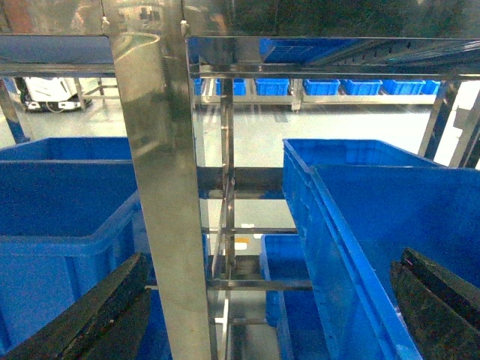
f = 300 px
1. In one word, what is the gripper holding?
Nothing
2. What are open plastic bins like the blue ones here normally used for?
They are used for storing and carrying items.
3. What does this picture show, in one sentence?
Blue open bins stand among shiny metal posts and rails, with dark gripper fingers at the lower edges of the view.
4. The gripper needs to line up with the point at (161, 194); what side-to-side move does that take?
left 0.061 metres
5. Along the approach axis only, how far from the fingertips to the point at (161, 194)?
0.085 metres
